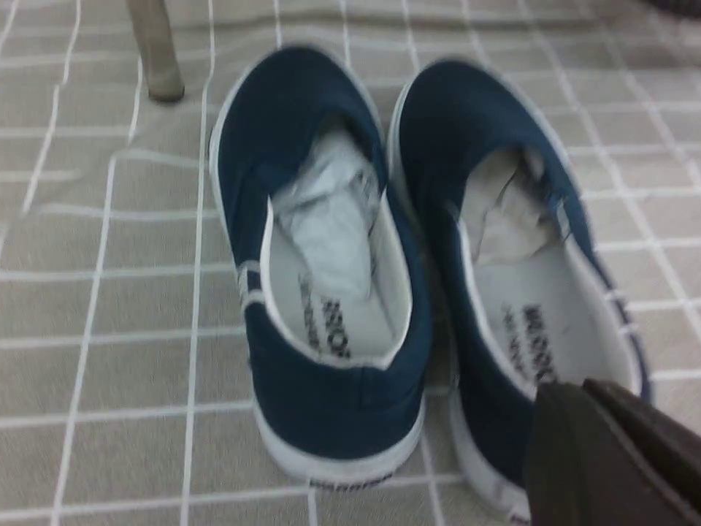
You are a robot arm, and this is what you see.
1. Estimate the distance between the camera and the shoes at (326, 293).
Around 29.0cm.
